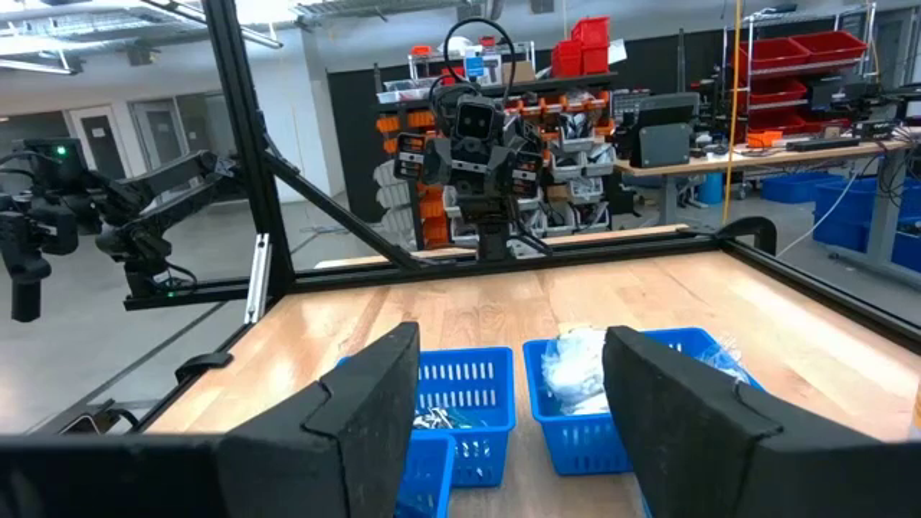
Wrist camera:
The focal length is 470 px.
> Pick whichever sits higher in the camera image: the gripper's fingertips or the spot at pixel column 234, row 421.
The gripper's fingertips
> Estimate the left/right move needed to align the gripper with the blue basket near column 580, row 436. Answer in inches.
Right by 2.6 in
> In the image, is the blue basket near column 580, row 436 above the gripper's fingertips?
No
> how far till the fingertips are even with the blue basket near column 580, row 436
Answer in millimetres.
Approx. 149 mm
